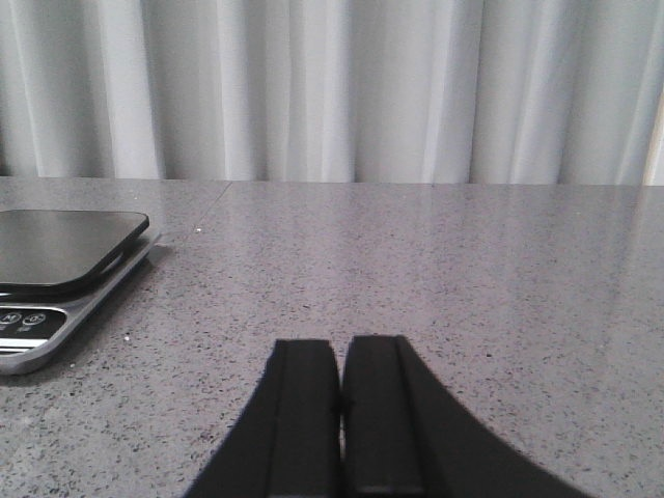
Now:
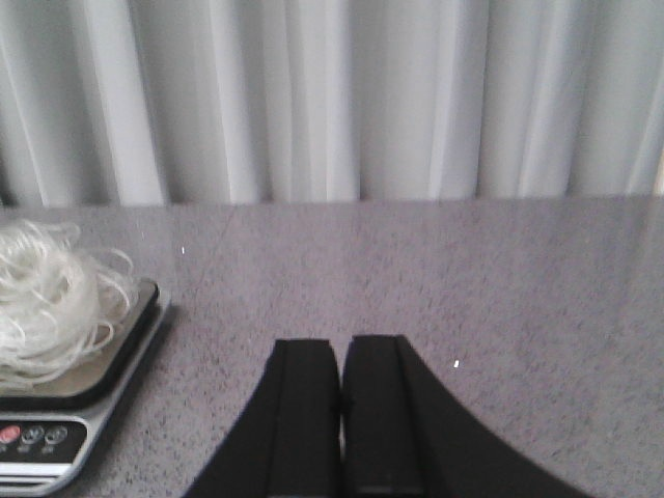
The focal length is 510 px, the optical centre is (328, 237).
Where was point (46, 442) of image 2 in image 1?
[23, 324]
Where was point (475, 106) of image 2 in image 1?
[468, 91]
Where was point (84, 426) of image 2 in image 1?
[63, 314]
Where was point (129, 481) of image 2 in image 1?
[105, 368]
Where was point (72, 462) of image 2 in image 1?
[48, 338]
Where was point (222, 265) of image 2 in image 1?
[214, 221]
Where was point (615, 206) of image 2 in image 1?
[606, 192]
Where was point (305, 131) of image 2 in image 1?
[302, 112]
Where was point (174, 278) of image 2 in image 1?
[165, 228]
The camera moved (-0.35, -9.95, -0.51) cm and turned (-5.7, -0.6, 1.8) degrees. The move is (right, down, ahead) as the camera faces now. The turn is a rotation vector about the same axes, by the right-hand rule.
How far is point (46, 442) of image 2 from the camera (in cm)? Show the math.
In image 1: (23, 324)
Lens distortion: small
With the camera's turn undone = (23, 324) rotated by (5.7, 0.6, -1.8) degrees = (36, 281)
Shift in y = 281 - 442 = -161 px
Pixels from centre = 281 - 237 = 44 px
Depth = (focal length * move down - pixels from centre * move ahead) / shift = (510 * (-9.95) - 44 * (-0.51)) / (-161) = (-5074.5 - (-22.44)) / (-161) = -5052.06 / (-161) = 31.4 cm
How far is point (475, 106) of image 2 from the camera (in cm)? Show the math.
In image 1: (468, 91)
Lens distortion: small
With the camera's turn undone = (468, 91) rotated by (5.7, 0.6, -1.8) degrees = (473, 29)
Shift in y = 29 - 106 = -77 px
Pixels from centre = 29 - 237 = -208 px
Depth = (focal length * move down - pixels from centre * move ahead) / shift = (510 * (-9.95) - (-208) * (-0.51)) / (-77) = (-5074.5 - 106.08) / (-77) = -5180.58 / (-77) = 67.3 cm
